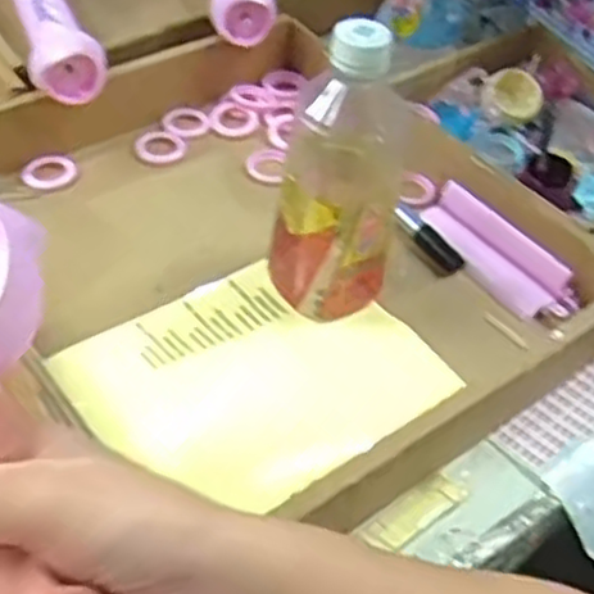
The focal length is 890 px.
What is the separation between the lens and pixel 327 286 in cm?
54.1

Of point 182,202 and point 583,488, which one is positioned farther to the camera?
point 182,202

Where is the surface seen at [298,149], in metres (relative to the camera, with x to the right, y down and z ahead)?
(0.001, -0.083, 0.495)

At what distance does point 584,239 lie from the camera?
22.85 inches

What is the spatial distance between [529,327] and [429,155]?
0.154 metres

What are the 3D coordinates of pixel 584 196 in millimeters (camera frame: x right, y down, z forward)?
(211, -74, 650)

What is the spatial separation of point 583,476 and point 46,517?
34.1 centimetres

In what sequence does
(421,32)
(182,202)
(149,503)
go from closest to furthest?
(149,503), (182,202), (421,32)

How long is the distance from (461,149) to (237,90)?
19.5 centimetres

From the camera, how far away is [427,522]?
47.7 centimetres

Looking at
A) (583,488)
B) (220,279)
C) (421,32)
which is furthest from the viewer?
(421,32)

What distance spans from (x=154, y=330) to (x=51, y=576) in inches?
10.69

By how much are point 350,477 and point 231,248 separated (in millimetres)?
229

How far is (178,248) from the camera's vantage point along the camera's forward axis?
60.3 centimetres

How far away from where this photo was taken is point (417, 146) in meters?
0.655

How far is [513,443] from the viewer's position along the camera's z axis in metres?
0.521

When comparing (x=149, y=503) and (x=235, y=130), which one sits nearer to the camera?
(x=149, y=503)

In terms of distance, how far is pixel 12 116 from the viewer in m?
0.627

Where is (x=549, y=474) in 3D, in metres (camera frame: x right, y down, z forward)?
(0.144, 0.101, 0.510)

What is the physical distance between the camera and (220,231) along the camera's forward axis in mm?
624

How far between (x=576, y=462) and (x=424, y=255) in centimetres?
17.5

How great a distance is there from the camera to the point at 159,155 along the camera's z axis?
0.666 metres

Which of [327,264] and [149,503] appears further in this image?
[327,264]
